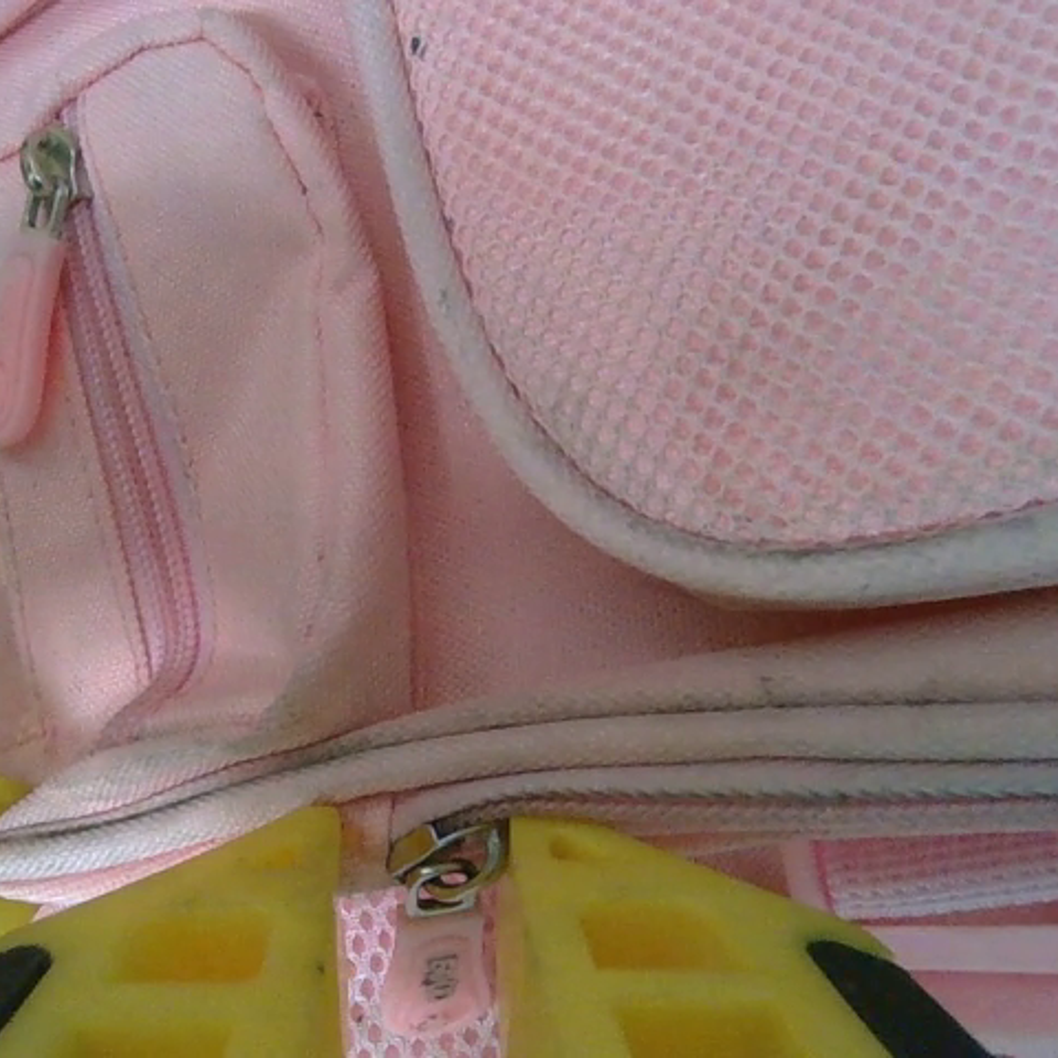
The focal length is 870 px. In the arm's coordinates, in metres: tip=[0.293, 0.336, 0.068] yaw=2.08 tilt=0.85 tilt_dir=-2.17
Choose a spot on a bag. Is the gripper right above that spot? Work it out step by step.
Bag: pixel (735, 373)
Going straight down, the gripper lands at: (422, 859)
Gap right in the picture ≈ 0.039 m
Gap up in the picture ≈ 0.041 m
Picture right, in the arm's axes = (cos(yaw), sin(yaw)) = (cos(2.08), sin(2.08)) = (-0.487, 0.873)
Picture up, in the arm's axes = (-sin(yaw), cos(yaw)) = (-0.873, -0.487)
Move = gap right × picture right + gap up × picture up = 0.039 × (-0.487, 0.873) + 0.041 × (-0.873, -0.487) = (-0.055, 0.014) m
Target = tip + move = (0.293, 0.336) + (-0.055, 0.014) = (0.238, 0.350) m
Distance to move = √((-0.055)² + 0.014²) = 0.057 m
Lined up (within 0.02 m)? 0.057 ≥ 0.02, so no
